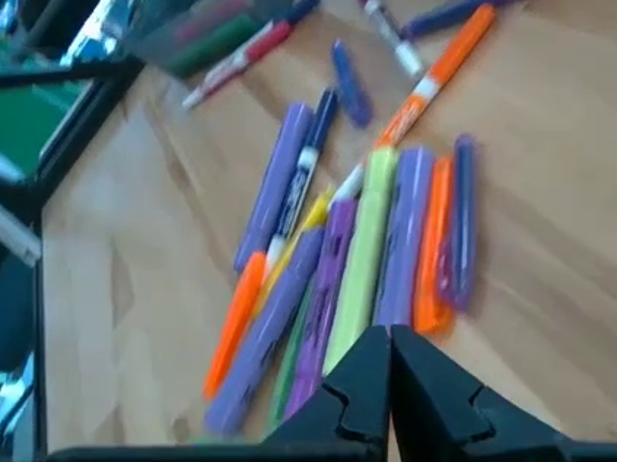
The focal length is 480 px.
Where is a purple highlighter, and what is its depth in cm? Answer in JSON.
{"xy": [269, 327], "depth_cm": 24.9}
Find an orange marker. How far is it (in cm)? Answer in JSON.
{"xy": [253, 276], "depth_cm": 27.1}
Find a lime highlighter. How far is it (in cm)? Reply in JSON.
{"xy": [359, 282], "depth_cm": 22.1}
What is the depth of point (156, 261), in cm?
38.2
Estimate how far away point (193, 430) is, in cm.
27.7
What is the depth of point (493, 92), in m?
0.234
